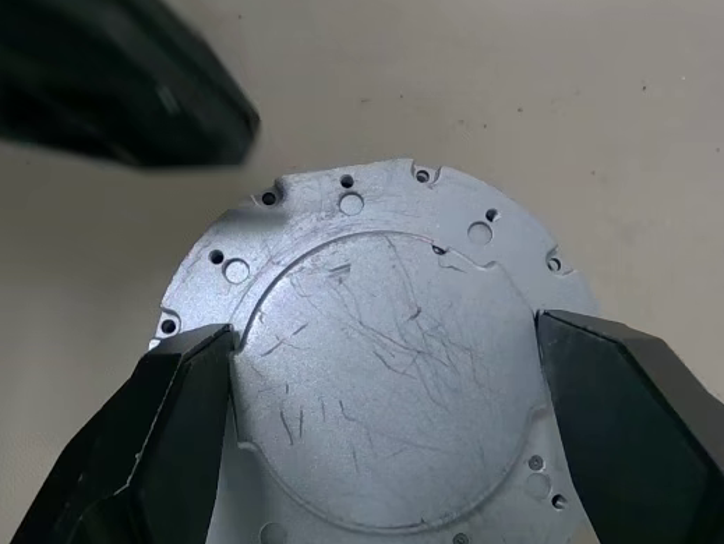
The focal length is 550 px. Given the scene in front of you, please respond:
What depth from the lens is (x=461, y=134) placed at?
14.3cm

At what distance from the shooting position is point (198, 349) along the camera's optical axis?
0.08 m

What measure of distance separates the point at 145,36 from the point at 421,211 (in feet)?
0.19

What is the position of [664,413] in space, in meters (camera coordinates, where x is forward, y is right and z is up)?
(0.068, 0.036, -0.017)

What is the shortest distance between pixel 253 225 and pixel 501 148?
0.240 ft

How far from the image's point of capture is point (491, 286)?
10.4 centimetres

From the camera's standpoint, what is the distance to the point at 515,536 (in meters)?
0.10

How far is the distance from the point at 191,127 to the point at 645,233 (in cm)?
12.0

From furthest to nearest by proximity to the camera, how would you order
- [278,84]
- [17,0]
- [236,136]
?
1. [278,84]
2. [236,136]
3. [17,0]

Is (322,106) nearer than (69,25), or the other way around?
(69,25)

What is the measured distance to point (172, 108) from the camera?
77 mm

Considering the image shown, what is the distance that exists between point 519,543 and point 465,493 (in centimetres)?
1.3

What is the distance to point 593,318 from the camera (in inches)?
3.73

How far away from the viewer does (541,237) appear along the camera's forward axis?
4.27 inches

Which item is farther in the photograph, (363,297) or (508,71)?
(508,71)

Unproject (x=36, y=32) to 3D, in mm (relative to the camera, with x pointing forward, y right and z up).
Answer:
(66, -41, 30)

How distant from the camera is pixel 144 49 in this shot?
7.2 cm

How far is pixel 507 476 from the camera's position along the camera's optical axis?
0.325 feet

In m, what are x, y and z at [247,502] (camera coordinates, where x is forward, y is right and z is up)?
(0.094, -0.020, -0.040)

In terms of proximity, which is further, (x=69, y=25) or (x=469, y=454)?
(x=469, y=454)

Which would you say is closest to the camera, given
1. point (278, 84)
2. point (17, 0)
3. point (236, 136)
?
point (17, 0)

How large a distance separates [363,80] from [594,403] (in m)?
0.10
